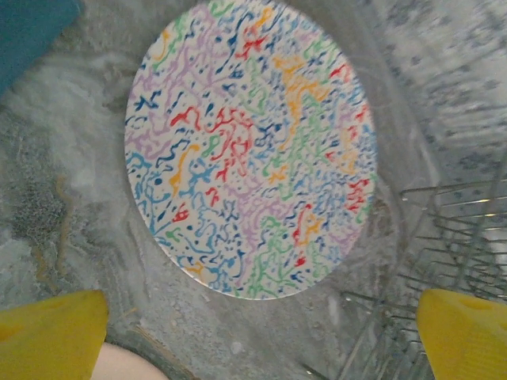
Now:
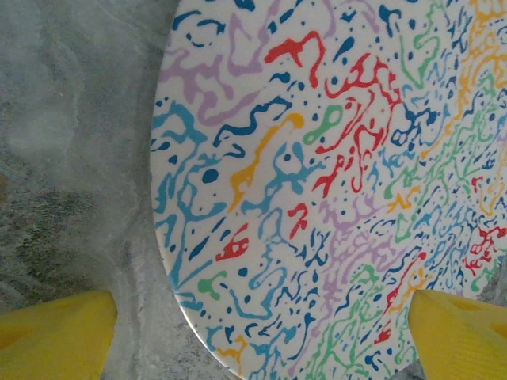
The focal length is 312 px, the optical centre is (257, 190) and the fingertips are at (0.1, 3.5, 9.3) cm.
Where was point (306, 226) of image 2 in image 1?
[219, 199]
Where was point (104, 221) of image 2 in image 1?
[115, 213]
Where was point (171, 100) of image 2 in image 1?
[131, 152]
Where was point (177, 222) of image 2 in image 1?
[147, 203]
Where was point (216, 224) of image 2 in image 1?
[168, 204]
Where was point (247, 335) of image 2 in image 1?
[202, 262]
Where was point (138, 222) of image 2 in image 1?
[130, 211]
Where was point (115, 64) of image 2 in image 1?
[105, 144]
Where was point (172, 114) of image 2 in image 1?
[133, 157]
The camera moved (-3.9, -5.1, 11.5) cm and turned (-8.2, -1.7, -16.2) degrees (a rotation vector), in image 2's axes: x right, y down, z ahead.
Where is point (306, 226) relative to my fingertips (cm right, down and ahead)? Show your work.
In image 1: (219, 199)
Lens distortion: small
Without the rotation = (219, 199) rotated by (8.2, 1.7, 16.2) degrees = (233, 145)
Parallax in y = 145 - 226 = -81 px
Pixels from centre = 145 - 190 = -45 px
Depth = (focal length × move down - pixels from centre × move ahead) / parallax = (312 × (-5.1) - (-45) × 11.5) / (-81) = (-1591.2 - (-517.5)) / (-81) = -1073.7 / (-81) = 13.3 cm
Right of the camera = (x - centre x) × depth / focal length = (306 - 257) × 13.3 / 312 = 2.1 cm
Down from the camera = (y - centre y) × depth / focal length = (226 - 190) × 13.3 / 312 = 1.5 cm
Offset = (right, down, depth) - fingertips = (2.1, 1.5, 13.3) - (0.1, 3.5, 9.3) = (2.0, -2.0, 4.0) cm
Between the fingers? no
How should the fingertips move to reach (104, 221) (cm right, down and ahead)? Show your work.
In image 1: (115, 213)
Lens distortion: small
Without the rotation = (115, 213) rotated by (8.2, 1.7, 16.2) degrees = (130, 130)
Parallax in y = 130 - 221 = -91 px
Pixels from centre = 130 - 190 = -60 px
Depth = (focal length × move down - pixels from centre × move ahead) / parallax = (312 × (-5.1) - (-60) × 11.5) / (-91) = (-1591.2 - (-690)) / (-91) = -901.2 / (-91) = 9.9 cm
Right of the camera = (x - centre x) × depth / focal length = (104 - 257) × 9.9 / 312 = -4.9 cm
Down from the camera = (y - centre y) × depth / focal length = (221 - 190) × 9.9 / 312 = 1.0 cm
Offset = (right, down, depth) - fingertips = (-4.9, 1.0, 9.9) - (0.1, 3.5, 9.3) = (-5.0, -2.5, 0.6) cm
Between the fingers? no
